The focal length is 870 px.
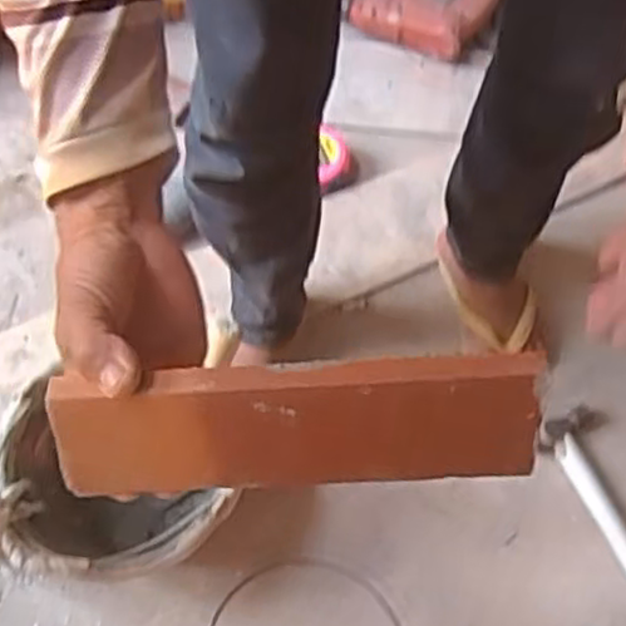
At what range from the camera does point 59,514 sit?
0.919 m

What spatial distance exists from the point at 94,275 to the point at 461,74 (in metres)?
0.976

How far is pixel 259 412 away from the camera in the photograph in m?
0.405

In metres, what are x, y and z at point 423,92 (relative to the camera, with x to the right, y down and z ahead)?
(0.156, -0.307, 1.289)

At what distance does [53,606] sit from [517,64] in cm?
72.9

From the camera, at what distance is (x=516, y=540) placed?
0.996 meters

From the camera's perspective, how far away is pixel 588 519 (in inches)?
39.63

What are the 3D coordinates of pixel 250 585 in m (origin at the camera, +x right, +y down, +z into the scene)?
(-0.072, 0.312, 0.956)

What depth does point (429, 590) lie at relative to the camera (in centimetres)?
96.3

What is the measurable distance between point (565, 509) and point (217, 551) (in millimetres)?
414

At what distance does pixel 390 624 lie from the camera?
3.090 ft

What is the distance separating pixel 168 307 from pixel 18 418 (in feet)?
1.548

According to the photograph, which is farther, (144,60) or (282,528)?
(282,528)

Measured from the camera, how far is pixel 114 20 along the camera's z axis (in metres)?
0.451

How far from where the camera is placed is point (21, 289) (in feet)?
3.684

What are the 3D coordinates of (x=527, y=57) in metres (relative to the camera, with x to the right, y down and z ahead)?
(0.181, -0.212, 0.772)

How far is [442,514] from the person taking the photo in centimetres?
99.8

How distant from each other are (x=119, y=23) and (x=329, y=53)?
0.953 ft

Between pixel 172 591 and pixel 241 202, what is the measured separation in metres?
0.454
